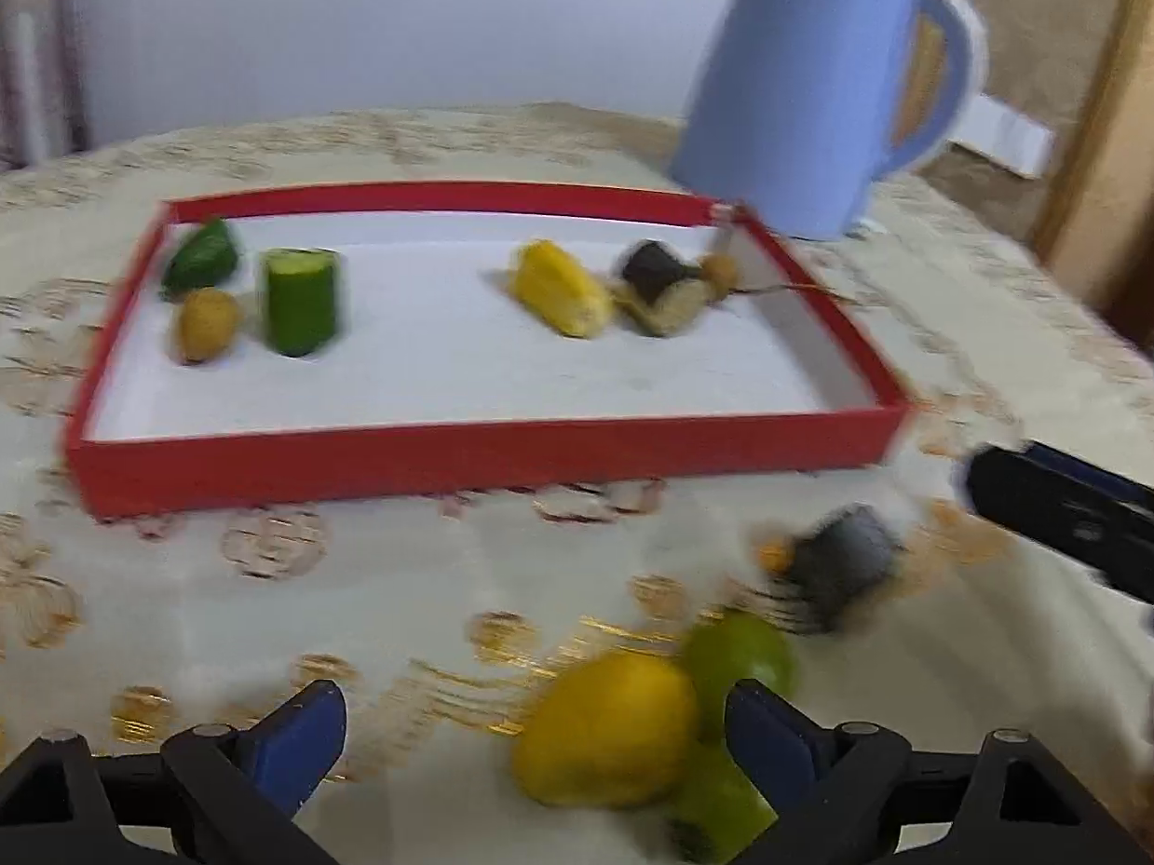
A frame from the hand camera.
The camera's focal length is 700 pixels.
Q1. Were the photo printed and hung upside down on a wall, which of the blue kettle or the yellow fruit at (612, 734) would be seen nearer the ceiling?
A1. the yellow fruit

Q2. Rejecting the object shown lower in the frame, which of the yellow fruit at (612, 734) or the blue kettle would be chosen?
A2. the blue kettle

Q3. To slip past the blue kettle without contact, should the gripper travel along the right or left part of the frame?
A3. left

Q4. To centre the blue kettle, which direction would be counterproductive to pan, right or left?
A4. left

